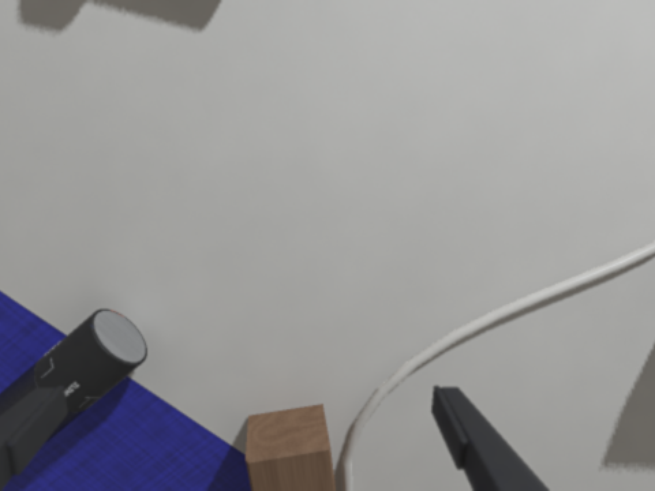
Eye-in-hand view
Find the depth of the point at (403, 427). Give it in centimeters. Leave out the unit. 21.3
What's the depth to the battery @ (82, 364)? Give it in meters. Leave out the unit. 0.159
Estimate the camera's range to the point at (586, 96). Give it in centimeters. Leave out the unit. 17.9
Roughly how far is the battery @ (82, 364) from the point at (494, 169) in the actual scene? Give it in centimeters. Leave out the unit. 16.9
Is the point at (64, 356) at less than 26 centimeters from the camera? yes
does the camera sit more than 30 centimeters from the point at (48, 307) no
